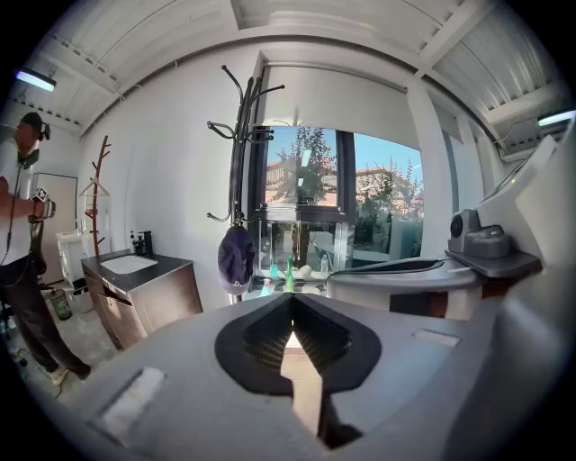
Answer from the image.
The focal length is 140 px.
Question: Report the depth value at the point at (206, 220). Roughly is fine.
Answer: approx. 29 in

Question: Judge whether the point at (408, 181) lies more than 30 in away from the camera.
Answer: yes

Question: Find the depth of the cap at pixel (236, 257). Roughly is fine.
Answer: approx. 16 in

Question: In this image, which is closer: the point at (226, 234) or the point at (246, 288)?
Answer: the point at (226, 234)

